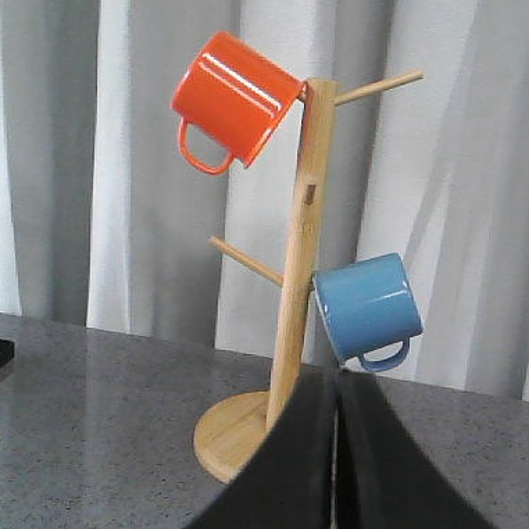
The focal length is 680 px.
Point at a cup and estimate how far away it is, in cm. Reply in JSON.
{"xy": [232, 93], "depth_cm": 45.0}
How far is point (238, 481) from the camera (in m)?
0.079
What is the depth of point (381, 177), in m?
0.642
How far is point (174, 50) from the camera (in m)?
0.632
